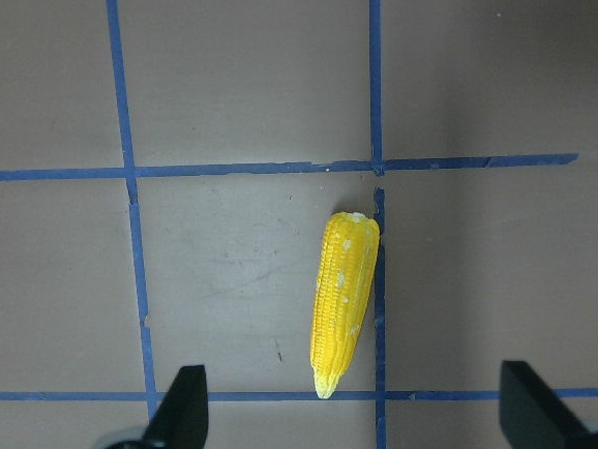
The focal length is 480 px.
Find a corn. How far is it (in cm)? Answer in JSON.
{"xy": [349, 251], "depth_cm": 42.7}
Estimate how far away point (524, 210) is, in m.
0.458
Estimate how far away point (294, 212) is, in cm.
47.1
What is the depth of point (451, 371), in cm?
49.2
